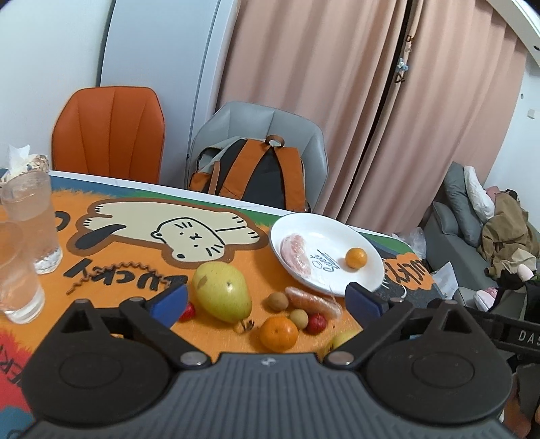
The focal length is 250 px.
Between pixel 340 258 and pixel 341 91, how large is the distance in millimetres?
1264

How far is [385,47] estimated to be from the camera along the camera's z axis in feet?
3.655

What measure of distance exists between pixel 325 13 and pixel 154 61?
39.25 inches

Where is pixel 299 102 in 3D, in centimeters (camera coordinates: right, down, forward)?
(19.4, -72.4, 135.1)

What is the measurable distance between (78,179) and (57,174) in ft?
0.248

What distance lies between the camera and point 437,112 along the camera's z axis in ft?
4.382

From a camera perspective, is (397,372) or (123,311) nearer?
(397,372)

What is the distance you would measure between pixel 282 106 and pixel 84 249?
1.363 m

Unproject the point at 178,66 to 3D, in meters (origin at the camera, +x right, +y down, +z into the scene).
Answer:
(-0.358, -0.642, 0.820)

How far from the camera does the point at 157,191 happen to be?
0.486 meters

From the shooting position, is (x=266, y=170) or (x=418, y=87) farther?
(x=418, y=87)

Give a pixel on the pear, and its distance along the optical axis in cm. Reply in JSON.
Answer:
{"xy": [221, 292], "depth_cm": 25.8}

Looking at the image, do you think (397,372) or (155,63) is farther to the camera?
(155,63)

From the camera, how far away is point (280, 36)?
1.130 m

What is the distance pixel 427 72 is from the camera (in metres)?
1.169

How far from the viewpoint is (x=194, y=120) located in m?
0.963

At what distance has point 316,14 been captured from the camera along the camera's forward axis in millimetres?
1039

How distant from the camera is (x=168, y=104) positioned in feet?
2.962
